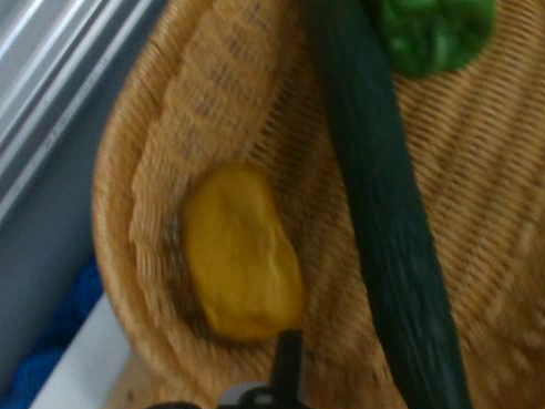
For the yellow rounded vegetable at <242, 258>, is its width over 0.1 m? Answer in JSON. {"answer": false}
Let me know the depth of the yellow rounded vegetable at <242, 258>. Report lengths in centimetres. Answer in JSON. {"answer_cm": 32.1}
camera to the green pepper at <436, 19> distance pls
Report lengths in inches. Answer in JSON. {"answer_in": 14.2}
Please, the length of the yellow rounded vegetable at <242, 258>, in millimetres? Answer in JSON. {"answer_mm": 86}
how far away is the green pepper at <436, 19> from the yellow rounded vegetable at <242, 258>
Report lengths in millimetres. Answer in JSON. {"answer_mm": 165}
